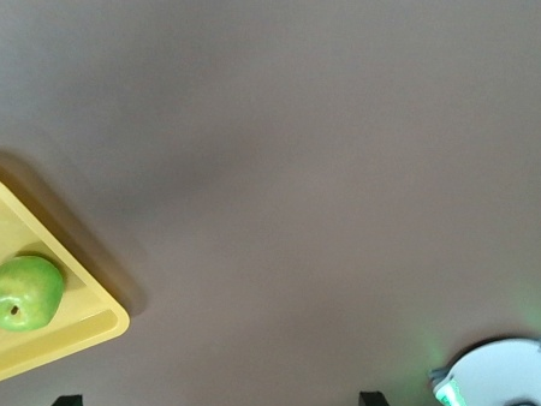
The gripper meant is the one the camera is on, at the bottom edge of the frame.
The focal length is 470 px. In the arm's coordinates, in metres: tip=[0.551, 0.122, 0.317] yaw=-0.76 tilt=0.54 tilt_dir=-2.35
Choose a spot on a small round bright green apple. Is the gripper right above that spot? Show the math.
Small round bright green apple: pixel (24, 290)
Going straight down, the gripper lands at: (240, 83)
Offset right in the picture ≈ -0.228 m
Offset up in the picture ≈ -0.195 m
Picture right, in the arm's axes = (cos(yaw), sin(yaw)) = (cos(-0.76), sin(-0.76)) = (0.725, -0.689)
Picture up, in the arm's axes = (-sin(yaw), cos(yaw)) = (0.689, 0.725)
Move = offset right · picture right + offset up · picture up = -0.228 · (0.725, -0.689) + (-0.195) · (0.689, 0.725) = (-0.300, 0.016) m
Goal = tip + move = (0.551, 0.122) + (-0.300, 0.016) = (0.251, 0.138) m
Length of the move = √((-0.300)² + 0.016²) = 0.300 m
Lined up (within 0.02 m)? 0.300 ≥ 0.02, so no
